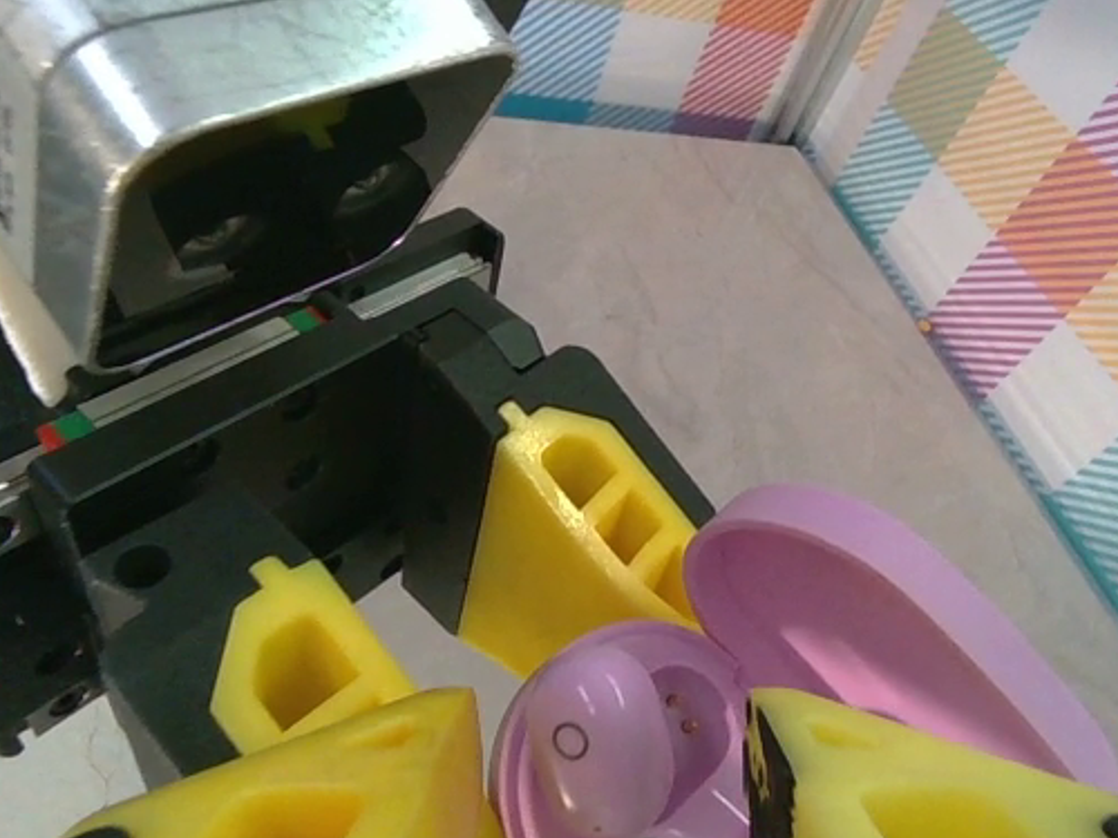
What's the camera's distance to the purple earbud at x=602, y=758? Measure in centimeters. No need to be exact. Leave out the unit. 10
